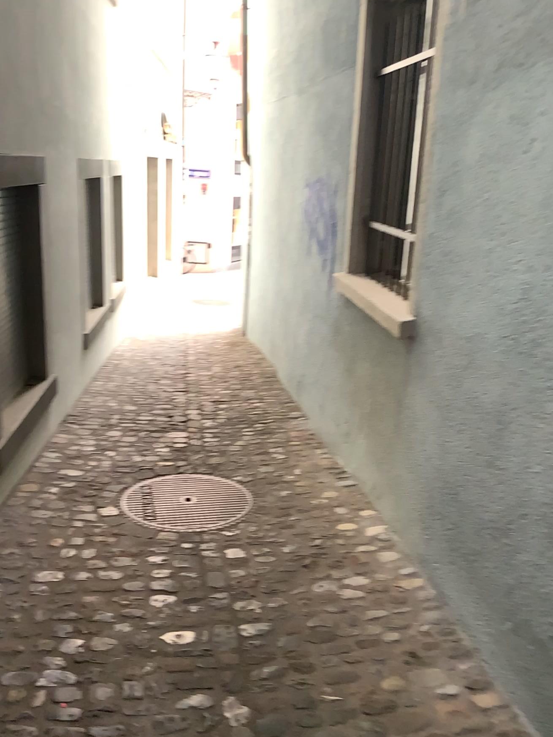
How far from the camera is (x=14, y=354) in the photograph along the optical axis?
149 inches

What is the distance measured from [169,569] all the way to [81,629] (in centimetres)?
50

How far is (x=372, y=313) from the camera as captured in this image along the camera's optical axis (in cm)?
317

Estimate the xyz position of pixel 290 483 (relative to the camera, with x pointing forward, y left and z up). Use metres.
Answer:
(3.80, -0.08, -0.65)

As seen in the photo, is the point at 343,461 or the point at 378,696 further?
the point at 343,461

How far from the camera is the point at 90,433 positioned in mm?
4421

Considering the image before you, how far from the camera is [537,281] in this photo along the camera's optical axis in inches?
77.4

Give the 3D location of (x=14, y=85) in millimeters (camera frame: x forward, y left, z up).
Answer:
(3062, 1196, 1295)

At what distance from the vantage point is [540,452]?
6.37ft

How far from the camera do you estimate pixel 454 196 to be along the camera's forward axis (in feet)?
8.52

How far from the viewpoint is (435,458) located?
2750 millimetres

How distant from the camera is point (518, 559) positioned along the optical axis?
2.06 metres

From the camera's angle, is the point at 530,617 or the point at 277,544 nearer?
the point at 530,617

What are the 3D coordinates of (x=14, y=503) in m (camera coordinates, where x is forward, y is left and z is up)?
(3.32, 1.28, -0.66)

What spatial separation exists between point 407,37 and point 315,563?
2.93m

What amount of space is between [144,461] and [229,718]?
2.14 meters

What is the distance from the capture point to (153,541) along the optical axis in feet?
10.1

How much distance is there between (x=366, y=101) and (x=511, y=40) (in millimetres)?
1981

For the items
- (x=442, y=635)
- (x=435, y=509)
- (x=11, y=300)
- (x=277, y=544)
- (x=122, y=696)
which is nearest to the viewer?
(x=122, y=696)

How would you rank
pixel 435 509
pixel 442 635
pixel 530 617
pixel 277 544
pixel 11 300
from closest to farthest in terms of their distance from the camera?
1. pixel 530 617
2. pixel 442 635
3. pixel 435 509
4. pixel 277 544
5. pixel 11 300

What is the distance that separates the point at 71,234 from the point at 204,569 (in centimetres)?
251

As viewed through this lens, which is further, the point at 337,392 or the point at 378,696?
the point at 337,392

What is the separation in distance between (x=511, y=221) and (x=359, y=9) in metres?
2.36
